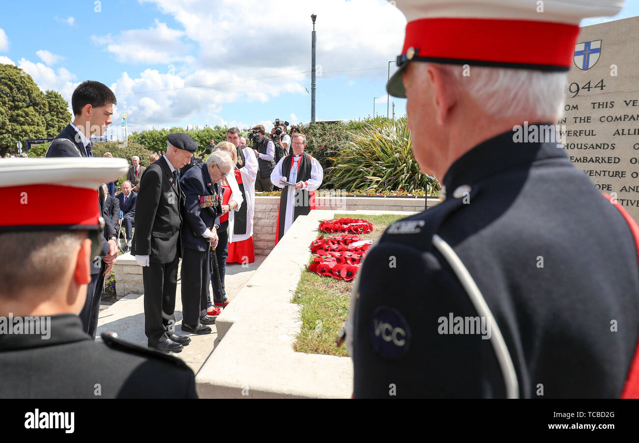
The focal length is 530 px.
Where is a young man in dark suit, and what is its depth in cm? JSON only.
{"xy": [79, 145], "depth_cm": 341.3}
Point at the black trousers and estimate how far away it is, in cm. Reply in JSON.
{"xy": [159, 298], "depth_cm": 425.5}
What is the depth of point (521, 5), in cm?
146.4
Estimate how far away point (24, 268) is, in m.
1.62
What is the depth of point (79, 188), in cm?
175.2
